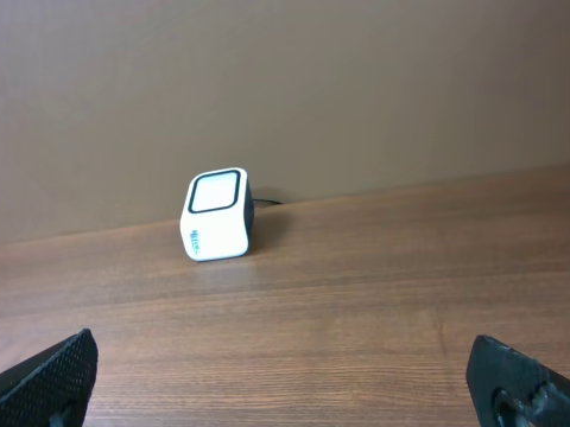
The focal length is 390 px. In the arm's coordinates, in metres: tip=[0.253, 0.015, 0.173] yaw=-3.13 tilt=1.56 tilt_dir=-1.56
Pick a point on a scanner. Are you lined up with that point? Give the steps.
Scanner: at (216, 216)
Where the gripper would land, going straight down: below the picture
Offset right in the picture ≈ -0.115 m
Offset up in the picture ≈ 0.378 m
Picture right, in the arm's axes = (cos(yaw), sin(yaw)) = (cos(-3.13), sin(-3.13)) = (-1.000, -0.012)
Picture up, in the arm's axes = (-sin(yaw), cos(yaw)) = (0.012, -1.000)
Move = offset right × picture right + offset up × picture up = -0.115 × (-1.000, -0.012) + 0.378 × (0.012, -1.000) = (0.120, -0.377) m
Target = tip + move = (0.253, 0.015) + (0.120, -0.377) = (0.373, -0.362) m
Length of the move = √(0.120² + (-0.377)²) = 0.396 m
Lined up (within 0.02 m)? 0.396 ≥ 0.02, so no
